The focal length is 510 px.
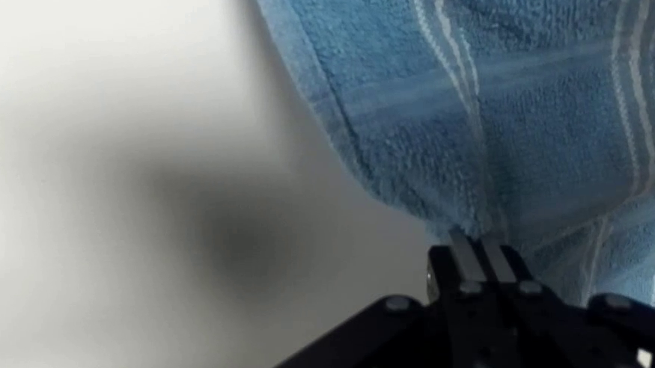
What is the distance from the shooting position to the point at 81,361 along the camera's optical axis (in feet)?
0.909

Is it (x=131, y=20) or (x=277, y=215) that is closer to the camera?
(x=131, y=20)

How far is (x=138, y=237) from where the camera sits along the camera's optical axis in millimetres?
234

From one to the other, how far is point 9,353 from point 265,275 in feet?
0.456

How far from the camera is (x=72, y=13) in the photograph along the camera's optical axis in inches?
7.15

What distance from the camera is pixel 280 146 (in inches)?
8.31

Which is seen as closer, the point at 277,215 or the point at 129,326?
the point at 277,215

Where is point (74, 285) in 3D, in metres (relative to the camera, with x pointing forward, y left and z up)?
(0.248, 0.117, -0.048)

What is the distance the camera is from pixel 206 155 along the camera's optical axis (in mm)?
212

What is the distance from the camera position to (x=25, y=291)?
249mm

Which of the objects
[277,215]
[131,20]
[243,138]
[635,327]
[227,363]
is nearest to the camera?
[635,327]

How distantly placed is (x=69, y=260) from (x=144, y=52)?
0.355 ft

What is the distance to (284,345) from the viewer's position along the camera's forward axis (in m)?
0.278

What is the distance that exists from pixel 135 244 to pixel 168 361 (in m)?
0.082

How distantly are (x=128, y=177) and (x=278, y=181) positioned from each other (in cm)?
6.0

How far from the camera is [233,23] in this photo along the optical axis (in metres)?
0.184

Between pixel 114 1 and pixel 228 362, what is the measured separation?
0.625ft

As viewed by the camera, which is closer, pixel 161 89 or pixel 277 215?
pixel 161 89

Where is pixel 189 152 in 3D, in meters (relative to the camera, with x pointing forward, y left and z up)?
(0.211, 0.055, 0.013)

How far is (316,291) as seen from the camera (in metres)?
0.257

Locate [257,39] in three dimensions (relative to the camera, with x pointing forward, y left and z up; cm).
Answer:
(18.7, 2.5, 5.1)

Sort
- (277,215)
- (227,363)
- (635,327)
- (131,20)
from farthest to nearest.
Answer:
1. (227,363)
2. (277,215)
3. (131,20)
4. (635,327)

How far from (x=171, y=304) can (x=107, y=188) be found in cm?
7.0
